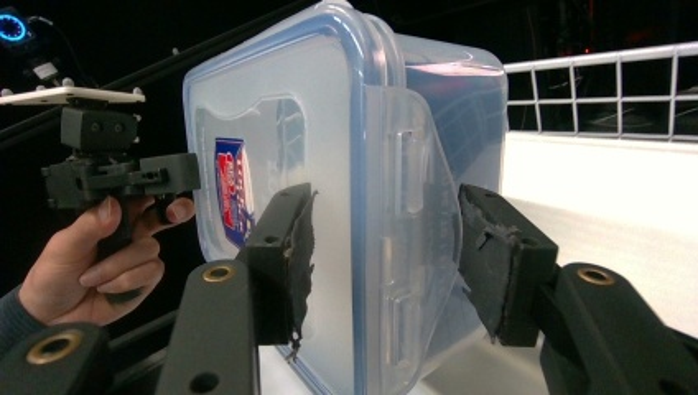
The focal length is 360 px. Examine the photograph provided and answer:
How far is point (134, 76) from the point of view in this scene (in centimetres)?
95.9

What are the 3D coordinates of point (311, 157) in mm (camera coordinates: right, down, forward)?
(-11, -13, 111)

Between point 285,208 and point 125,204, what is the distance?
21.5 centimetres

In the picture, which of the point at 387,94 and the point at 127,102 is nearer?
the point at 387,94

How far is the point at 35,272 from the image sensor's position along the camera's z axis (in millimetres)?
250

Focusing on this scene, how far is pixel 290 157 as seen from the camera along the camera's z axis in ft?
0.428

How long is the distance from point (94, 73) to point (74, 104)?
35.61 inches

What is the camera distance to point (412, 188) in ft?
0.303

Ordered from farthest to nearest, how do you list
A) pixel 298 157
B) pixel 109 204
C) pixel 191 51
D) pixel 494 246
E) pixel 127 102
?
pixel 191 51 → pixel 127 102 → pixel 109 204 → pixel 298 157 → pixel 494 246

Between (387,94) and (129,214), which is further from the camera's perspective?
(129,214)

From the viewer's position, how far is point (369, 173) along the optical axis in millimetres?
86

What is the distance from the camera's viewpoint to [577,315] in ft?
0.197

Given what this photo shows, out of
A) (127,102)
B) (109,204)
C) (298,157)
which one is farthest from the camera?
(127,102)

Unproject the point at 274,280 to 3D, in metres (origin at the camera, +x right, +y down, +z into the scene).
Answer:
(-0.015, 0.017, 0.073)

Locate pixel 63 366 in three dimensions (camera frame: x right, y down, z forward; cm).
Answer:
(-4.2, 2.5, 5.3)

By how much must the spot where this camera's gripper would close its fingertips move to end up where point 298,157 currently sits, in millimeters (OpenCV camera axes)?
(-26, -22, 9)

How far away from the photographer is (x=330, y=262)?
10.6 centimetres

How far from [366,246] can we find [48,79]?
118.0 centimetres

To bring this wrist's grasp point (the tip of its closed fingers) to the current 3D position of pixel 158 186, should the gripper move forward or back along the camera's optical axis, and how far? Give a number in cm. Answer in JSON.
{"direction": "forward", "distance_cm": 10.8}

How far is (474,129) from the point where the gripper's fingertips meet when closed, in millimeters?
54

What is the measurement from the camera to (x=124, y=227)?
0.835 feet

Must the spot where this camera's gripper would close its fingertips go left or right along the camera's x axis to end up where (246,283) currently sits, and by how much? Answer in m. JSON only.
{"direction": "left", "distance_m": 0.027}

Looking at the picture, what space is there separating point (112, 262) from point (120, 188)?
2.56 inches

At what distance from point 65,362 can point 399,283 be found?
0.234 ft

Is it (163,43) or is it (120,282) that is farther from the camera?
(163,43)

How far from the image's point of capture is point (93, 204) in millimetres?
228

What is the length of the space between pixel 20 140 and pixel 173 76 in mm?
393
